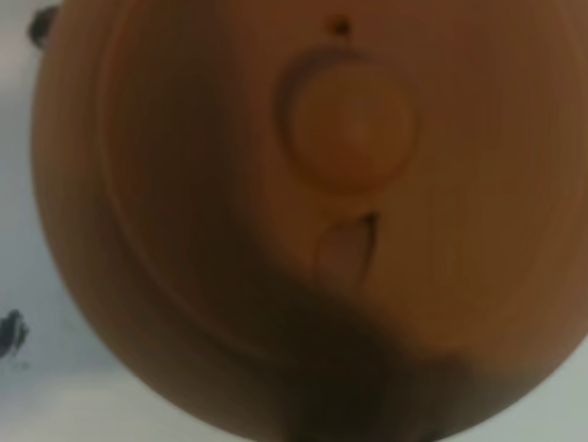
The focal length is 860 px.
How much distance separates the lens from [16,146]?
0.185 metres

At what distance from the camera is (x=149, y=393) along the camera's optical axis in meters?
0.236

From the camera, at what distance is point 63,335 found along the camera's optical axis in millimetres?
210

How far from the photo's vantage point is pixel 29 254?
196 mm

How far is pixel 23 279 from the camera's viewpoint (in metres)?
0.198

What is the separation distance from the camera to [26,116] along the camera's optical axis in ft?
0.603

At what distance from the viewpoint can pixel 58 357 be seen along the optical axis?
0.212 m

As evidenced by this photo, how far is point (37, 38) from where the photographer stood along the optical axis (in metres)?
0.179

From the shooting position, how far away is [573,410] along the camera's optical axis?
0.422 m

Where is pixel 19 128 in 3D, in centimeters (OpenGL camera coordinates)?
(-5.6, 1.9, -18.4)

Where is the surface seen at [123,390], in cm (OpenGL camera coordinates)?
(-4.5, -4.5, -22.9)
